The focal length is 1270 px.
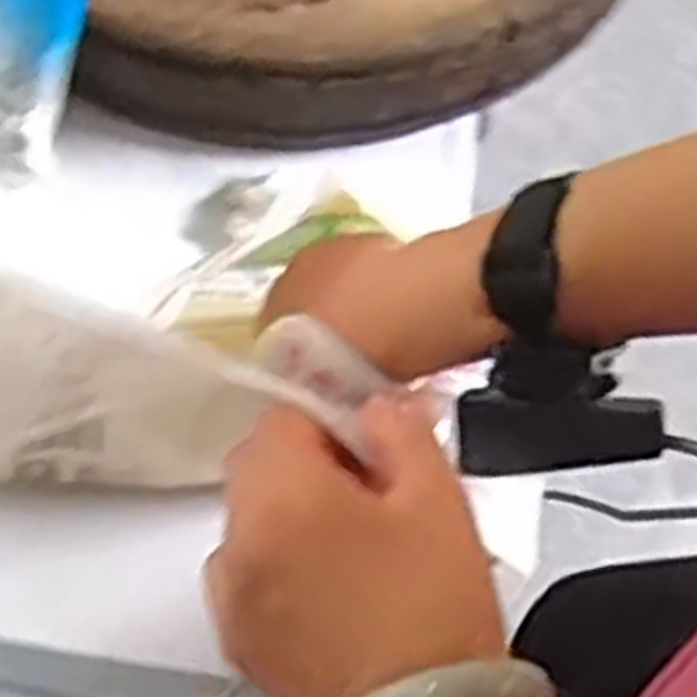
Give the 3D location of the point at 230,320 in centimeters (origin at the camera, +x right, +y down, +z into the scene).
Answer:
(-6.0, -1.4, 64.4)

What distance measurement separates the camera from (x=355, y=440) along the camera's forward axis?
42.6 cm

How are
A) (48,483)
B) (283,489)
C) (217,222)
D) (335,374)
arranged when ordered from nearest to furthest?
(283,489)
(335,374)
(48,483)
(217,222)

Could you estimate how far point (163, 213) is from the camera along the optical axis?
2.280 feet

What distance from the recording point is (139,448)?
1.960ft

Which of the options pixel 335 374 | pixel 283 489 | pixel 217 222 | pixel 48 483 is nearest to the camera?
pixel 283 489

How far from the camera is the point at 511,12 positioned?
68.1 centimetres

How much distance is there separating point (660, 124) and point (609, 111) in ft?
0.227

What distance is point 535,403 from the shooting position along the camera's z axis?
1.436 ft

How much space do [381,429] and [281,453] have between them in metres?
0.038

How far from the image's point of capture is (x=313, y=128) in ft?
2.261

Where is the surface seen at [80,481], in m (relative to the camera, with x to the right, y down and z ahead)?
(-0.130, 0.064, 0.620)

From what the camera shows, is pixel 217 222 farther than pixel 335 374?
Yes

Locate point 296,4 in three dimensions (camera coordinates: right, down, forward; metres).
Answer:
(-0.027, -0.179, 0.649)

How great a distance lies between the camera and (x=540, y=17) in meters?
0.687

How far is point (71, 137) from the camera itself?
0.702 meters

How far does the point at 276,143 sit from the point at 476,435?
30.6cm

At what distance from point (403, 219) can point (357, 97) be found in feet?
0.243

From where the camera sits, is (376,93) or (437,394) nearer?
(437,394)

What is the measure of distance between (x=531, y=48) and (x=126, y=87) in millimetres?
225

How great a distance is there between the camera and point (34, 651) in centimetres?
59.8

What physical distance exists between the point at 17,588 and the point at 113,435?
3.49 inches

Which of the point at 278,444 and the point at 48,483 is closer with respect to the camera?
the point at 278,444
